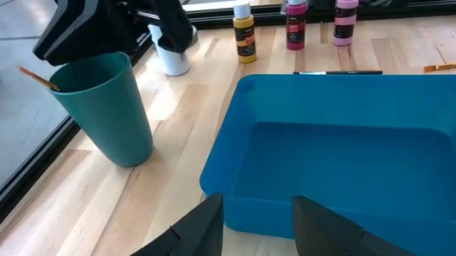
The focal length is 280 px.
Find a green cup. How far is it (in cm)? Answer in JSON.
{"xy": [98, 96], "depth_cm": 27.4}
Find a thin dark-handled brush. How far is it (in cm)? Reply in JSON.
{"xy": [455, 64], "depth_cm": 41.1}
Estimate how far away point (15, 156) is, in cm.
182.2
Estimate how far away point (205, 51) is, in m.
0.560
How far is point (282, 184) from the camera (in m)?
0.307
